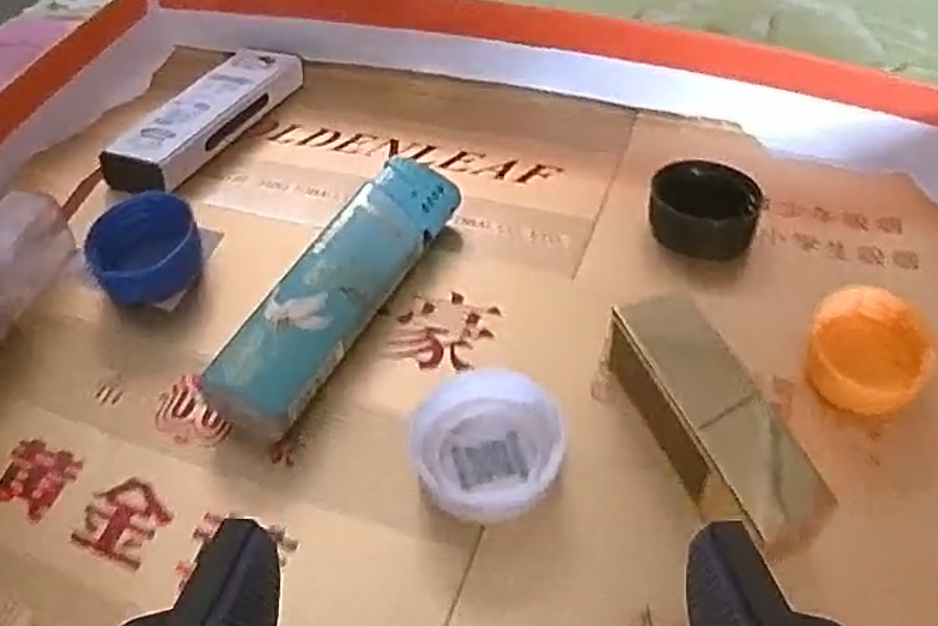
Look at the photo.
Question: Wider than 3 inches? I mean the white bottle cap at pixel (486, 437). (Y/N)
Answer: N

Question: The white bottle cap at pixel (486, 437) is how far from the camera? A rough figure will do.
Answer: Depth: 7 inches.

